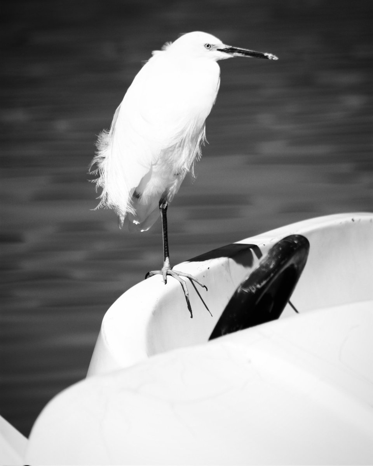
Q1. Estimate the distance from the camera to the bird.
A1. approximately 113.2 cm

